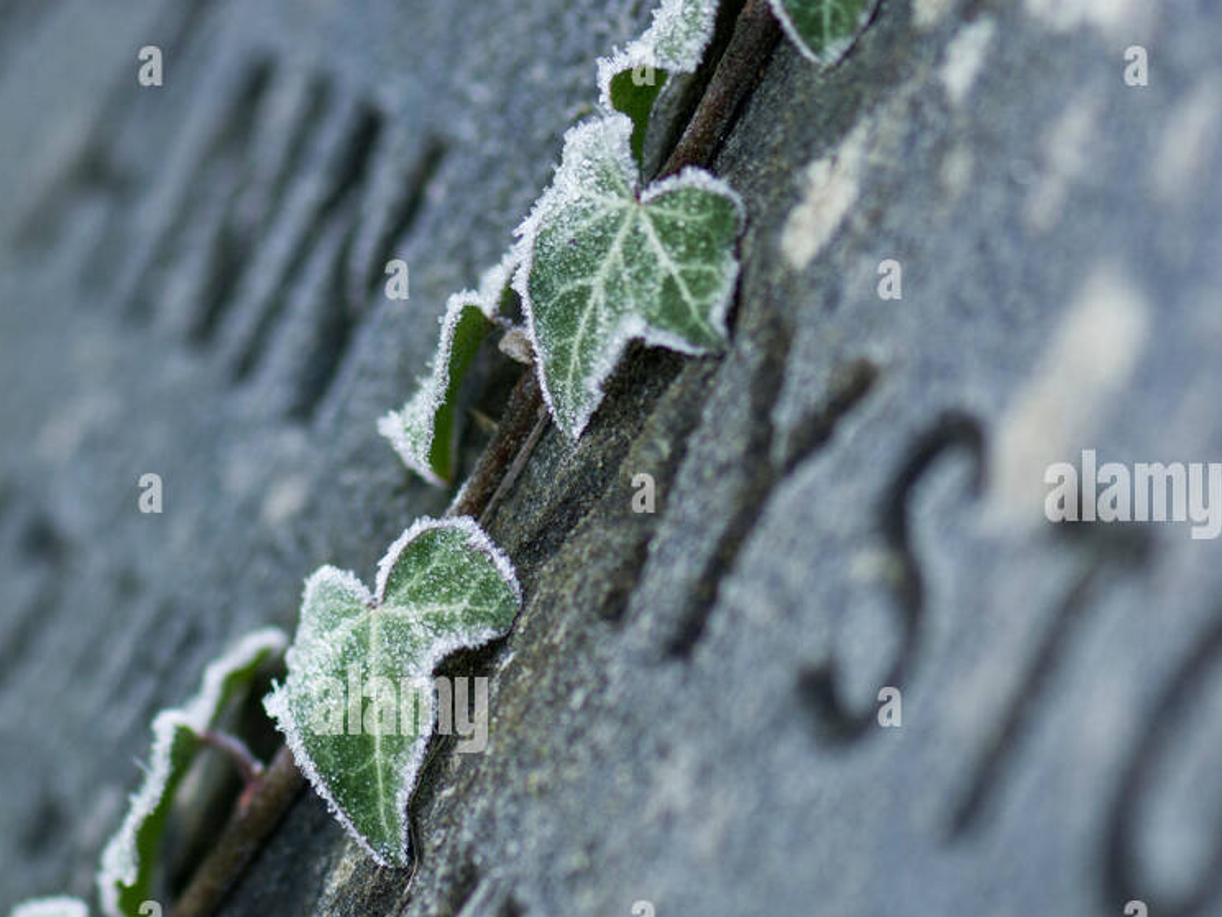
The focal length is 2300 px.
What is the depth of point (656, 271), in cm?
26.6
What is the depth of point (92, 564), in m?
0.36
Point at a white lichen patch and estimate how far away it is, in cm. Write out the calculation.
Location: (825, 199)
Opposite edges: (789, 263), (866, 122)
Size in pixels = sqrt((866 - 789)^2 + (263 - 122)^2) = 161 px
Physical size: about 1.8 cm
Depth = focal length * physical size / size in pixels = 2300 * 1.8 / 161 = 25.7 cm
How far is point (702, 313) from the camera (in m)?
0.26
